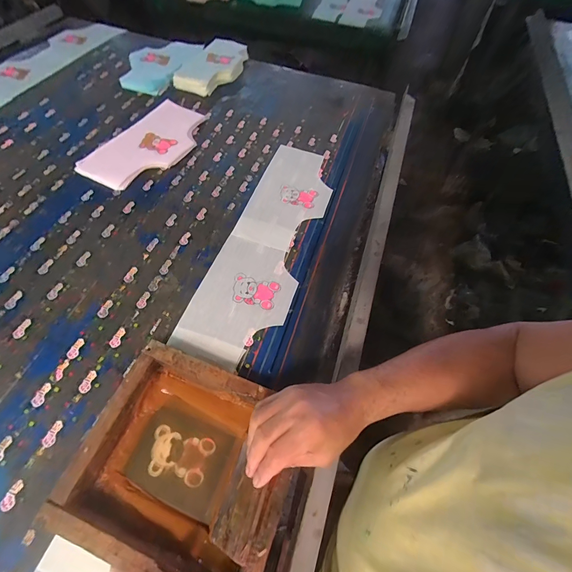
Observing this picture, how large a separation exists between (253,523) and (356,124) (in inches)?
36.02

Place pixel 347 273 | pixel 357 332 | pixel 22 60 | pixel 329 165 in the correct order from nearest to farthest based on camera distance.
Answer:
pixel 357 332 < pixel 347 273 < pixel 329 165 < pixel 22 60

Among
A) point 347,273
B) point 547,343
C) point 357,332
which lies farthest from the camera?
point 347,273

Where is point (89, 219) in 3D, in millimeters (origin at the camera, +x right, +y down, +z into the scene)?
(-413, -139, 653)

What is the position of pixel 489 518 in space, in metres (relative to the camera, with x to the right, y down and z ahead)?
(0.161, 0.184, 0.246)

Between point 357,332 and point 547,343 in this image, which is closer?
point 547,343

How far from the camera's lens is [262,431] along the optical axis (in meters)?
0.340

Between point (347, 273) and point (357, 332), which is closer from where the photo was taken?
point (357, 332)

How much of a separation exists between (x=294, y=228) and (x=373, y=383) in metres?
0.386

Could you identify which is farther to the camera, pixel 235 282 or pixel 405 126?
pixel 405 126

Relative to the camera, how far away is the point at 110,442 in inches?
16.21

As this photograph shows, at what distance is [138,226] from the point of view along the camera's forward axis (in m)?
0.648

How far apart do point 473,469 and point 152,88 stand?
1.197 metres

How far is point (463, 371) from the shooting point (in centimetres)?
37.2

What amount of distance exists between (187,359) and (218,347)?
0.066m

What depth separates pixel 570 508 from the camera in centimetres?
20.5

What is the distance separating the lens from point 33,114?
33.43 inches

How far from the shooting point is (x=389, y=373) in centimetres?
39.5

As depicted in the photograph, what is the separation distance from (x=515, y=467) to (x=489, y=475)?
26mm

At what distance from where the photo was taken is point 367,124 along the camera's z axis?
878 millimetres

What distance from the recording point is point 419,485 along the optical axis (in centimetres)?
31.0

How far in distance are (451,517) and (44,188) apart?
90.7 centimetres

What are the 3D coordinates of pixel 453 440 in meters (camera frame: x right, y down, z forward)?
(0.174, 0.161, 0.324)
